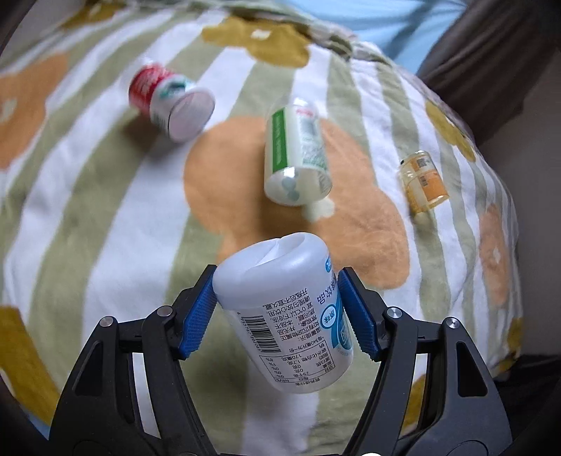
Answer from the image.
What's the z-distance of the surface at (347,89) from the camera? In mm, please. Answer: 357 millimetres
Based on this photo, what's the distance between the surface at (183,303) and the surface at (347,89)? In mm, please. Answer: 434 millimetres
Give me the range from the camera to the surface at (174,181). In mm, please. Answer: 187 millimetres
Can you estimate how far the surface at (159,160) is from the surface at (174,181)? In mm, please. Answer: 32 millimetres
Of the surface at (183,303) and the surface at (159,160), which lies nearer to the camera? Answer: the surface at (183,303)
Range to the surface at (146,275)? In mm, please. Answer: 144 millimetres
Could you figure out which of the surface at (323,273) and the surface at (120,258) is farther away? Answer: the surface at (120,258)
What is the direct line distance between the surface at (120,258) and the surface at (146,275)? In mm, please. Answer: 29 millimetres
